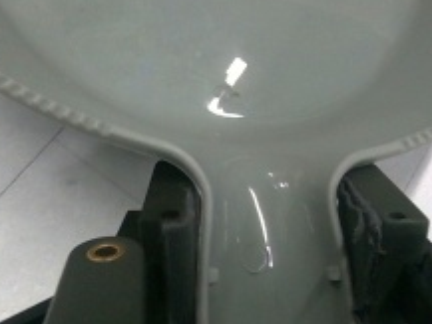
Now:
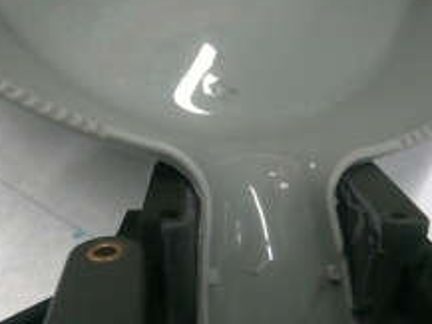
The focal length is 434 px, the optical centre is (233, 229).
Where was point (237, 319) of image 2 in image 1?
moved
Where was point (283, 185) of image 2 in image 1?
moved
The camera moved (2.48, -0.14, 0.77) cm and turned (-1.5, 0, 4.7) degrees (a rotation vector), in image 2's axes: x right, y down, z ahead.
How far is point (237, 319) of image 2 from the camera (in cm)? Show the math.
In image 1: it moved, so can't triangulate
Depth ≈ 8.2 cm
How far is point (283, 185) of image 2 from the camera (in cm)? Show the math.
In image 1: it moved, so can't triangulate
Depth ≈ 9.5 cm
